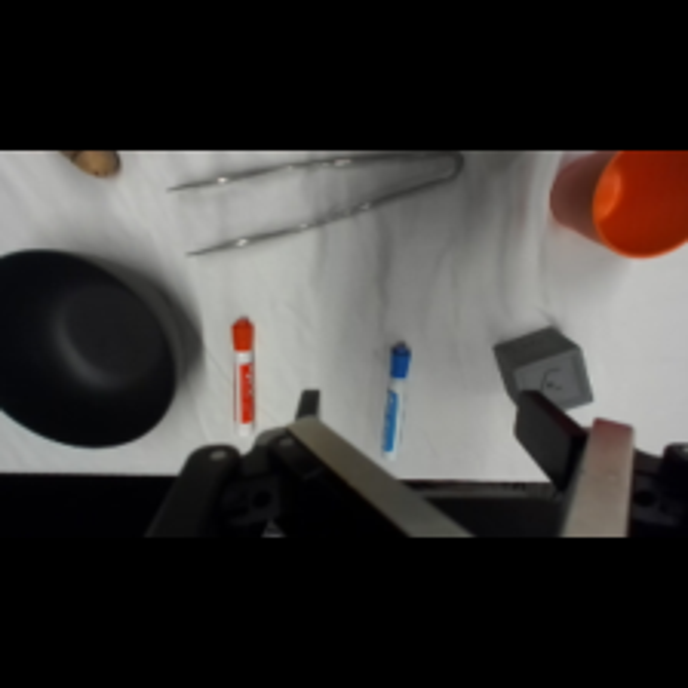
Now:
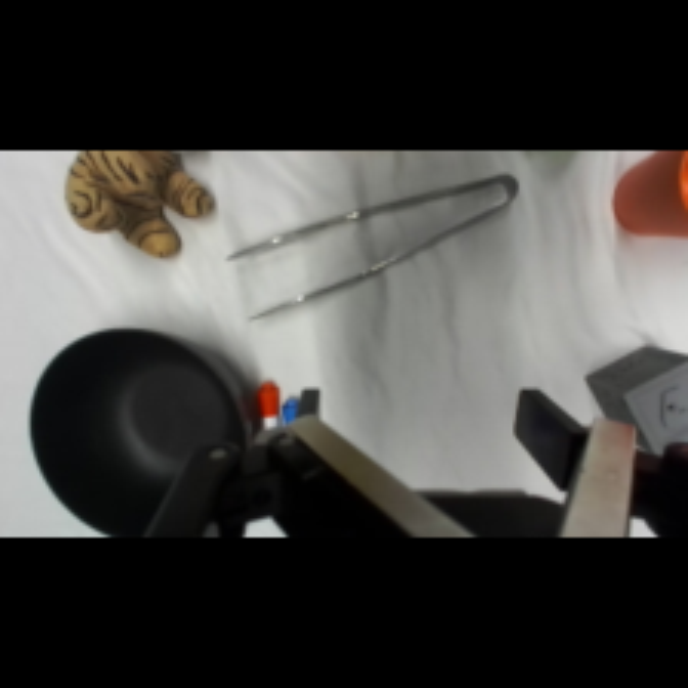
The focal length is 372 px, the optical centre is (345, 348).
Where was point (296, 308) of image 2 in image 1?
[236, 250]
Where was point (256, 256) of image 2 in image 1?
[200, 189]
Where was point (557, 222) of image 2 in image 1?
[496, 202]
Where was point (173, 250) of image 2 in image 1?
[111, 170]
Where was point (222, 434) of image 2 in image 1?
[157, 361]
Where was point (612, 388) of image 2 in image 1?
[509, 361]
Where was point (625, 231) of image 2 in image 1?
[555, 222]
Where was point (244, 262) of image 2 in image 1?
[186, 194]
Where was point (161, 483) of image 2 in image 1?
[103, 397]
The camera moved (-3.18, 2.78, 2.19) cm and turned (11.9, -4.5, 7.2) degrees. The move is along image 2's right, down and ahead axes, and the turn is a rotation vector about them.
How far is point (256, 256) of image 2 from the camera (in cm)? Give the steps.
Same point in image 1: (200, 189)
Lens distortion: small
Without the rotation = (200, 189) rotated by (-11.9, 4.5, -7.2) degrees = (227, 292)
Disparity in y = 292 - 256 = 36 px
Pixels from centre = 292 - 348 = -56 px
Depth = (focal length × move down - pixels from centre × move ahead) / disparity = (372 × 2.78 - (-56) × 2.19) / 36 = (1034.16 - (-122.64)) / 36 = 1156.8 / 36 = 32.1 cm
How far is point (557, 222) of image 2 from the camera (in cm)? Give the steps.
Same point in image 1: (496, 202)
Lens distortion: small
Without the rotation = (496, 202) rotated by (-11.9, 4.5, -7.2) degrees = (506, 264)
Disparity in x = 506 - 557 = -51 px
Pixels from centre = 506 - 345 = 161 px
Depth = (focal length × move right - pixels from centre × move ahead) / disparity = (372 × (-3.18) - 161 × 2.19) / (-51) = (-1182.96 - 352.59) / (-51) = -1535.55 / (-51) = 30.1 cm
